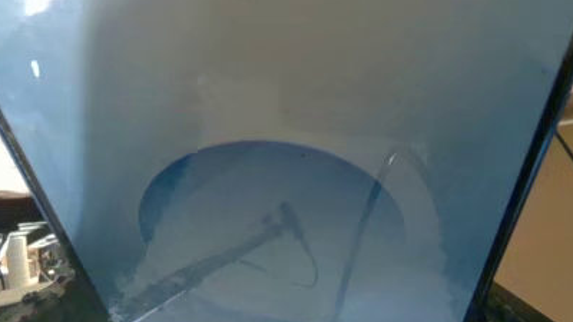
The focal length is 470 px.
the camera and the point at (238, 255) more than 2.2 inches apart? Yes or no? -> yes
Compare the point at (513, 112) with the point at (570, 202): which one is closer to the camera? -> The point at (513, 112) is in front.
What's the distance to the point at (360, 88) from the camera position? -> It's roughly 2.4 inches from the lens.
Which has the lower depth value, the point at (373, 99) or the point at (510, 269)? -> Should be the point at (373, 99).
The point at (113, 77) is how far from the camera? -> Its depth is about 2.4 inches.
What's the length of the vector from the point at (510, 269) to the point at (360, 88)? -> That's roughly 32.6 inches.
